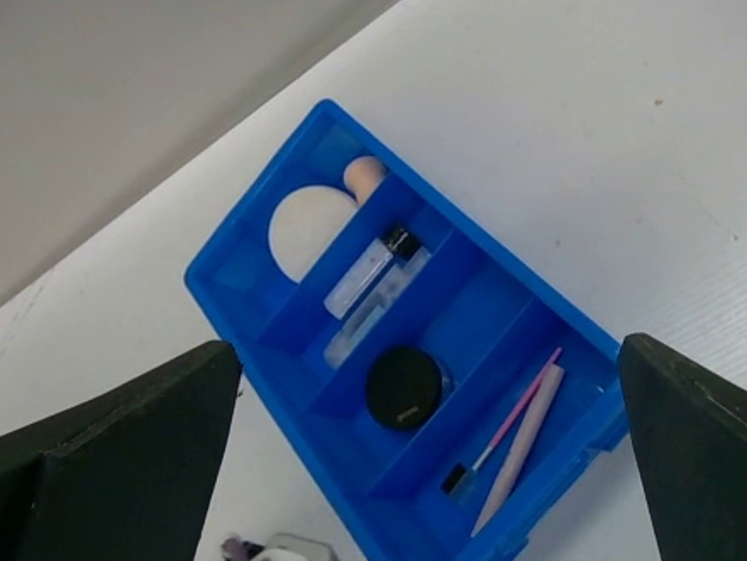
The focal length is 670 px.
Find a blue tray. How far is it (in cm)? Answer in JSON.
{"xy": [475, 305], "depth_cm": 50.6}
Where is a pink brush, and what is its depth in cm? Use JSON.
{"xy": [459, 475], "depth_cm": 47.0}
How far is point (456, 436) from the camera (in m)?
0.468
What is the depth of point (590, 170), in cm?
50.4
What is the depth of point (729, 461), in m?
0.089
